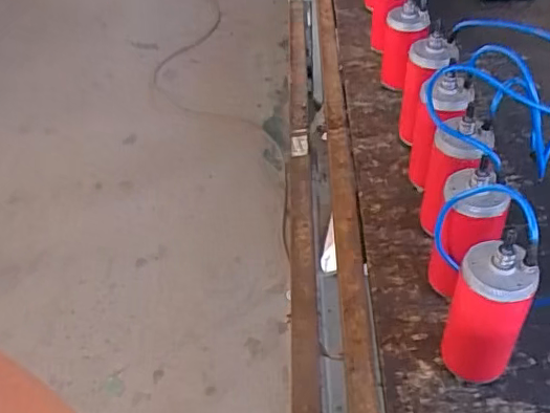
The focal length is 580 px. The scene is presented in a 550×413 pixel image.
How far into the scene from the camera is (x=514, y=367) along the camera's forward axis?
0.680 m

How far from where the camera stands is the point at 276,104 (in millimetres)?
2235

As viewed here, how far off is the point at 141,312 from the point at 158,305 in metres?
0.049

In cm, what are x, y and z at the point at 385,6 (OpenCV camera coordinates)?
(21.5, -39.0, 113.3)

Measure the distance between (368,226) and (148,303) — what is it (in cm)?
99.4

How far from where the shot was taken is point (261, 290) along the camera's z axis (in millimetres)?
1695

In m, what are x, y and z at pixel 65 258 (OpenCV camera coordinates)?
(-0.643, 0.159, 1.824)

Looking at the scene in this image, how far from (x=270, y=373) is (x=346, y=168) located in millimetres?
769

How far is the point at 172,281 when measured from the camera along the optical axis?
172.6cm

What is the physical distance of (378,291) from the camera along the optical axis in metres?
0.770

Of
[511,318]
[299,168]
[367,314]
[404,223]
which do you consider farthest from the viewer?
[299,168]

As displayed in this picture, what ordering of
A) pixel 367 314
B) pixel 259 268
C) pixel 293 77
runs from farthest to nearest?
pixel 259 268 → pixel 293 77 → pixel 367 314

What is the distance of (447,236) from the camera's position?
66.5cm

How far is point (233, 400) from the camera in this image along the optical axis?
4.781ft

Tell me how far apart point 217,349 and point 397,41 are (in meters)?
0.935

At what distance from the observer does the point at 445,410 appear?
650 mm

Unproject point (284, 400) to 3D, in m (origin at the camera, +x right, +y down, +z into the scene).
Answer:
(0.024, 0.483, 1.451)

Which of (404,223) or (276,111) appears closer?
(404,223)

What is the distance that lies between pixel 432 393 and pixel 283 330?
940 millimetres

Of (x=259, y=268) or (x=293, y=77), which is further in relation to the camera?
(x=259, y=268)

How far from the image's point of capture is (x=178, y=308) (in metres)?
1.665

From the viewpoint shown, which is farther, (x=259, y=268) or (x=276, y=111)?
(x=276, y=111)

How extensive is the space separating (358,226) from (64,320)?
3.601 ft
